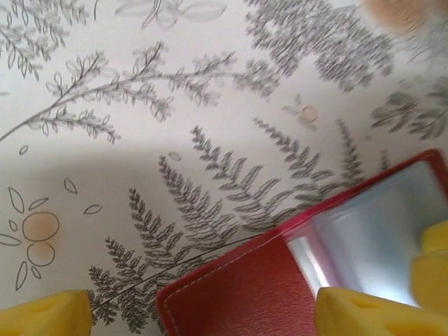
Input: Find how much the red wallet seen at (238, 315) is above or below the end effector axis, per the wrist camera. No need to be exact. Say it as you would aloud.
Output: down: three centimetres
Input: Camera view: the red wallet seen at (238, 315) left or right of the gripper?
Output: right
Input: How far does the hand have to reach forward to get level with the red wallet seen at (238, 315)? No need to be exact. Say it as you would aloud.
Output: three centimetres
